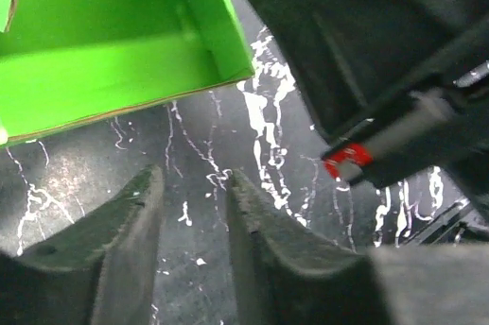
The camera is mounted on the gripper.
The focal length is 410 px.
Query: How close are the fingertips to the paper box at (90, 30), distance-wise in mm? Leave out the unit.
Result: 93
